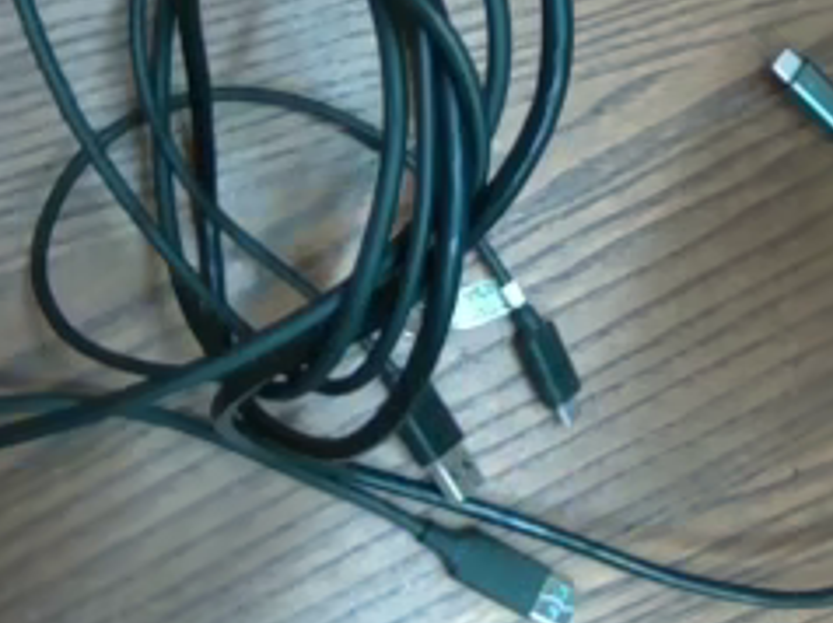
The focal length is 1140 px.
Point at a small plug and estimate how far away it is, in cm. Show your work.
Location: (484, 561)
Edges: (425, 535), (573, 609)
Size in the image = √((573 - 425)² + (609 - 535)²) = 165 px
Physical size ≈ 4.6 cm
Depth = focal length × physical size / size in the image = 1140 × 4.6 / 165 = 31.8 cm
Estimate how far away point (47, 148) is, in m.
0.267
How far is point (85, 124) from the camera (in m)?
0.248
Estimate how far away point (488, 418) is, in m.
0.304
